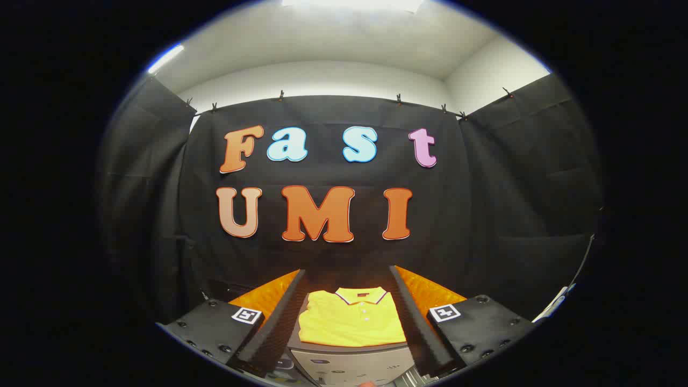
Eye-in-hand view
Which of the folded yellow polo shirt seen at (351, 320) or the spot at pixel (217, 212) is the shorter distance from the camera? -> The folded yellow polo shirt seen at (351, 320).
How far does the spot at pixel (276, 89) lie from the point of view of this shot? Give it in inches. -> About 41.2 inches.
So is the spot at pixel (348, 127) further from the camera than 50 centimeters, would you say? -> Yep.
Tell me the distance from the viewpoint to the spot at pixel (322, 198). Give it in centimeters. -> About 87.1 centimeters.
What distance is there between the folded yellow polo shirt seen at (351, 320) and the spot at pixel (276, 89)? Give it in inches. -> About 65.7 inches.
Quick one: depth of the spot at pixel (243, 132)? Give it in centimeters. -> About 84.7 centimeters.
